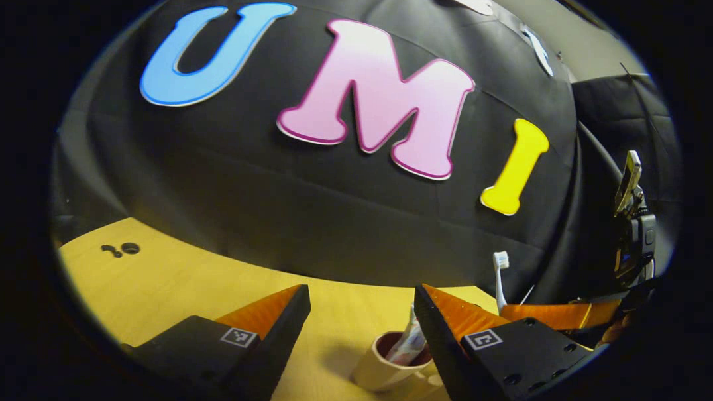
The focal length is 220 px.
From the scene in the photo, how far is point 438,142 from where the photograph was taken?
39.5 cm

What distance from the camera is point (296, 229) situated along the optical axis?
0.406m

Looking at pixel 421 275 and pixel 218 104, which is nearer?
pixel 218 104

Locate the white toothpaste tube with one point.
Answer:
(408,345)

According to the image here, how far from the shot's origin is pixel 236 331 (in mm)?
69

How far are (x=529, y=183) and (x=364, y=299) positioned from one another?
589mm

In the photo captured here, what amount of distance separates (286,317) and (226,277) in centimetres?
34.6

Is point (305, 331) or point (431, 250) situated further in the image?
point (431, 250)

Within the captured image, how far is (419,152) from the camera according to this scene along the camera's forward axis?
39.5cm

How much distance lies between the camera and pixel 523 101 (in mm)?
406

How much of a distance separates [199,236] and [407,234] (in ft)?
1.558

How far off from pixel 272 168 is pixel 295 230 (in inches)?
5.74

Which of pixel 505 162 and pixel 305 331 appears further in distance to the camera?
pixel 505 162

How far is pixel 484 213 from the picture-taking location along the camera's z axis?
479mm

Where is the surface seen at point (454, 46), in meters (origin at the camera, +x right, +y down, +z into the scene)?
(0.225, -0.412, 0.334)

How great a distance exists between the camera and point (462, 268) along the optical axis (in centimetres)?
53.2

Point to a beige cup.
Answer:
(384, 368)

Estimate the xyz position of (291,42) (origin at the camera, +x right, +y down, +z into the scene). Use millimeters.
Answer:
(-125, -327, 271)

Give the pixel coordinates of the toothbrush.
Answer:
(500, 276)

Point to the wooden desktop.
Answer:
(173, 276)

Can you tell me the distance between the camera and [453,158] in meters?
0.414
